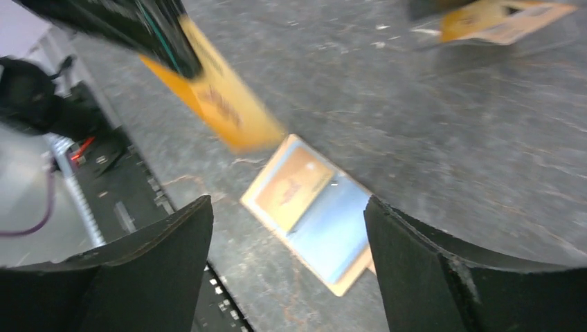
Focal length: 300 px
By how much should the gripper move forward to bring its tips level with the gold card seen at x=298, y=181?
4.7 in

